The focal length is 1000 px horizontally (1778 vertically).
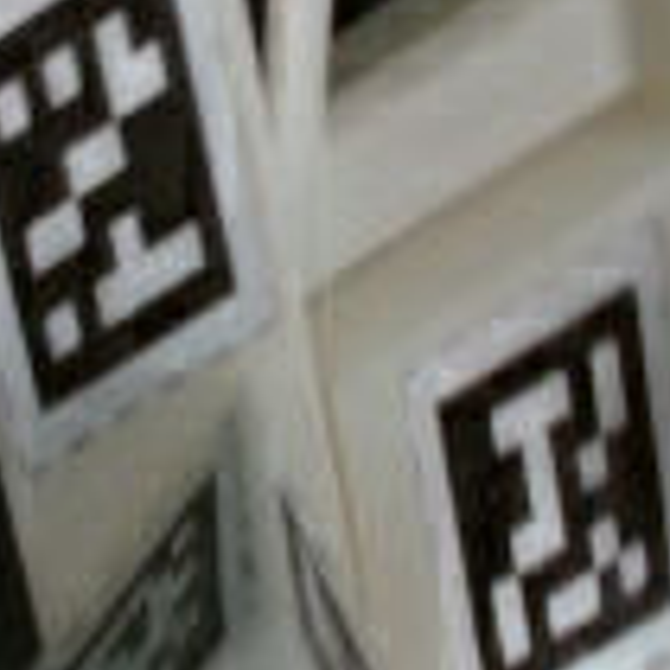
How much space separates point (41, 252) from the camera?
0.091 meters

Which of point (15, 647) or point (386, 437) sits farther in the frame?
point (15, 647)

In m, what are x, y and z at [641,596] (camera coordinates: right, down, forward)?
(0.031, 0.015, 0.108)

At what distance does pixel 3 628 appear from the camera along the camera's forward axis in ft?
0.644

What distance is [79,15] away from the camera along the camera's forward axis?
8.9 cm

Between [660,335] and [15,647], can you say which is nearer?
[660,335]

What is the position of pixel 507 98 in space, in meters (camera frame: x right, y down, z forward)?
(0.017, -0.013, 0.106)

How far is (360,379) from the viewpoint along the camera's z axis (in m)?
0.099

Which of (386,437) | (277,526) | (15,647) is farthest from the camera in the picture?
(15,647)

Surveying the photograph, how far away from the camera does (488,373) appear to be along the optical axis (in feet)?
0.332

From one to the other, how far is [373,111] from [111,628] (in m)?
0.040

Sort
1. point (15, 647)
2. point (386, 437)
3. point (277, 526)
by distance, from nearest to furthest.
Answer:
point (277, 526)
point (386, 437)
point (15, 647)

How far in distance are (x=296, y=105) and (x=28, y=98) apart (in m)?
0.027

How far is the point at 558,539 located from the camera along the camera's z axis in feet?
0.345

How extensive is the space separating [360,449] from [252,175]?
1.9 cm

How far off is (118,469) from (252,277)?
0.017 metres

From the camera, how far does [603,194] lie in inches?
4.02

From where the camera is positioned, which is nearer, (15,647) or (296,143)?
(296,143)

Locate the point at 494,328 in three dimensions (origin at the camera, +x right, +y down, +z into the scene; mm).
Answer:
(15, 0, 100)

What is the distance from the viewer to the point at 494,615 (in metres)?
0.105

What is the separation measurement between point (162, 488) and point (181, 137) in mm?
19

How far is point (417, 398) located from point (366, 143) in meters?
0.016

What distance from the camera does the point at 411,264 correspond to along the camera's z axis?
4.09 inches
